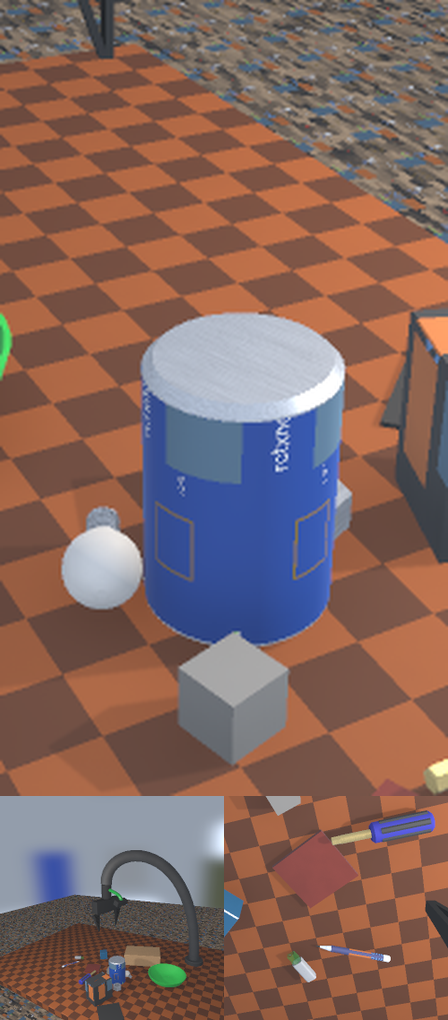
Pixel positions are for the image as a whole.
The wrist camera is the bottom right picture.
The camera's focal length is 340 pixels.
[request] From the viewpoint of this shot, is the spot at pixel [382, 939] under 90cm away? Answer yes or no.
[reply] yes
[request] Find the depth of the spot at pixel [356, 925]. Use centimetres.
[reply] The camera is 45.2cm from the spot at pixel [356, 925].
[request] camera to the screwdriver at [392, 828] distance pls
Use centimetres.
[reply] 35.9cm from the camera.
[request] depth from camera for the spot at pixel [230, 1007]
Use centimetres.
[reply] Roughly 51.0cm from the viewpoint.
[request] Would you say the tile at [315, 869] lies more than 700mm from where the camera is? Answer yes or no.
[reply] no
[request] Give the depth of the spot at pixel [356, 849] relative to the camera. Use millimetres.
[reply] Its depth is about 394mm.
